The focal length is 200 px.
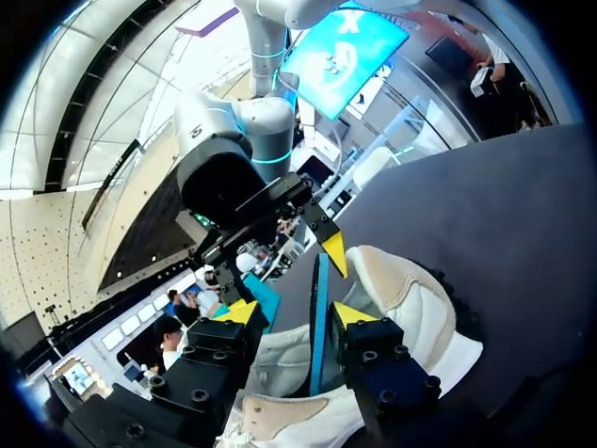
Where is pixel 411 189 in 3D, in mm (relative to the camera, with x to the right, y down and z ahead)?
(262, -80, 403)

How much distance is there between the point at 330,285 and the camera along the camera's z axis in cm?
41.6

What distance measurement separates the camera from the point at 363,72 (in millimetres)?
1099

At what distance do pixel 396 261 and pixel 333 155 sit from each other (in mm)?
6579

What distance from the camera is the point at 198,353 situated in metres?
0.062

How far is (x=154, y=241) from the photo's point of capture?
19.574 feet

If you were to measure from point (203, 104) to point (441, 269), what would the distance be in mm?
394

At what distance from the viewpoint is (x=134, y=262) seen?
5366 millimetres

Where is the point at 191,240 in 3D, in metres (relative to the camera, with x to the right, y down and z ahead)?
(-4.218, 0.637, 7.058)

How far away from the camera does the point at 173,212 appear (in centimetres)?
619.8

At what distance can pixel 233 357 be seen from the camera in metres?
0.063

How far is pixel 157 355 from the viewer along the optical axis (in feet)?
12.642

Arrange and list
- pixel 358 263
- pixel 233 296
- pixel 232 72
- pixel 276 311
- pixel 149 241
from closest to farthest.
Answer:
pixel 358 263 → pixel 233 296 → pixel 276 311 → pixel 232 72 → pixel 149 241

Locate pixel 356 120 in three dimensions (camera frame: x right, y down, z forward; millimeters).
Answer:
(1441, -2563, 4333)

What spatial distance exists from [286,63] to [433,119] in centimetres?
139.5

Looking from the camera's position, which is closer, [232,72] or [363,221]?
[363,221]

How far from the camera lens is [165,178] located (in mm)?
5019

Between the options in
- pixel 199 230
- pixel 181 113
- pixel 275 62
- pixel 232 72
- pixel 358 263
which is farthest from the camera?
pixel 199 230

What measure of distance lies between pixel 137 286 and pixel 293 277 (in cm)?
775.9

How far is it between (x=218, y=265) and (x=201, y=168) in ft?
0.337

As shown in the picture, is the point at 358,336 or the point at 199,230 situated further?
the point at 199,230

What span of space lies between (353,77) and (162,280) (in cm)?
825.5

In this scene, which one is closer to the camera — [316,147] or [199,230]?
[316,147]
